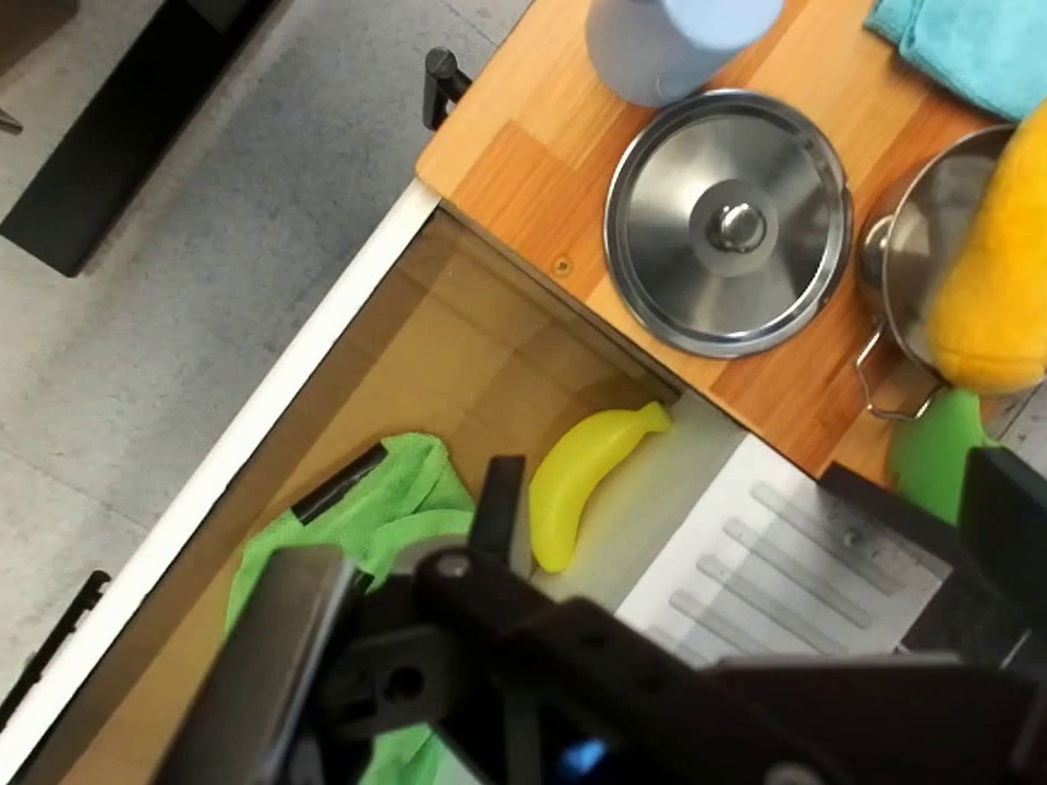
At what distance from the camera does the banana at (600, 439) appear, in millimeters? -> 383 mm.
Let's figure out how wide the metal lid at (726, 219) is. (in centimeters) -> 9.4 cm.
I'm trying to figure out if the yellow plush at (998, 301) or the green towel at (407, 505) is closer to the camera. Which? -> The yellow plush.
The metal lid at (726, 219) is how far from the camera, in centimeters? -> 29.7 cm.
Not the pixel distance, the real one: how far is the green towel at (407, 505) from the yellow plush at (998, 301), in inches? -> 10.2 in.
